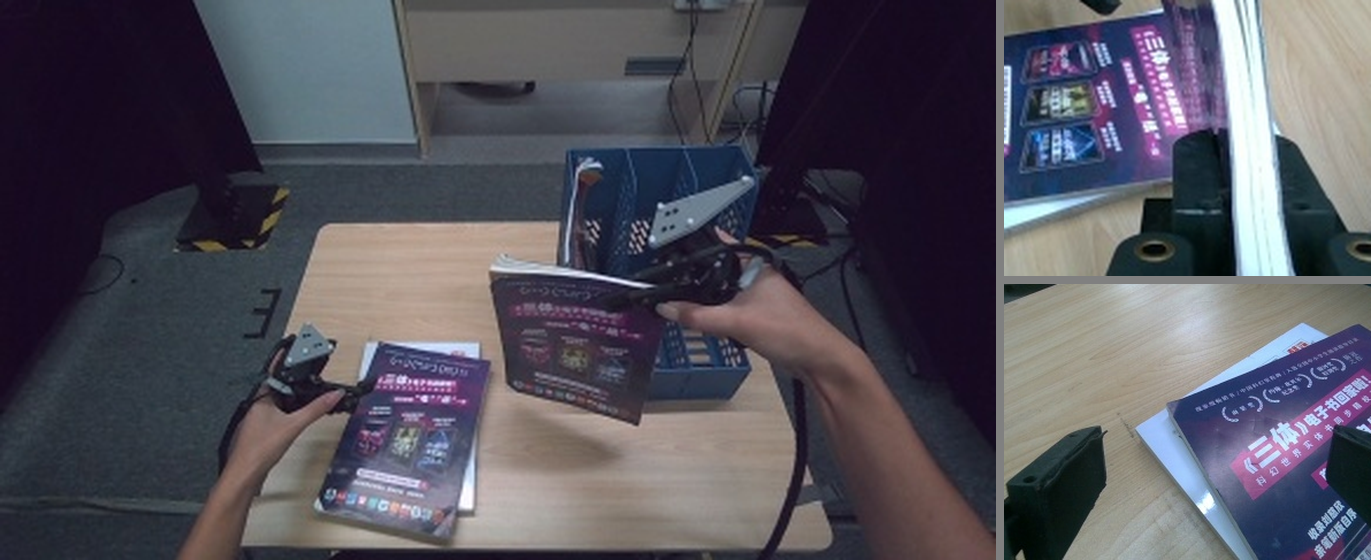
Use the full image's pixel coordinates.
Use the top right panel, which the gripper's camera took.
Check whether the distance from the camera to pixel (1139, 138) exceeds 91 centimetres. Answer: no
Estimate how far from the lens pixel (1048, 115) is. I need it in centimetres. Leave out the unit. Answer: 43.7
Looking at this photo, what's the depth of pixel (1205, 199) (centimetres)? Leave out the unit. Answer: 8.1
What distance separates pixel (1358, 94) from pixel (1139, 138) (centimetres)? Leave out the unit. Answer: 21.3
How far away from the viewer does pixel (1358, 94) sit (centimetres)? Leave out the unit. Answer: 47.1
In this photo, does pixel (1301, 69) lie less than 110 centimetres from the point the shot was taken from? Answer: yes
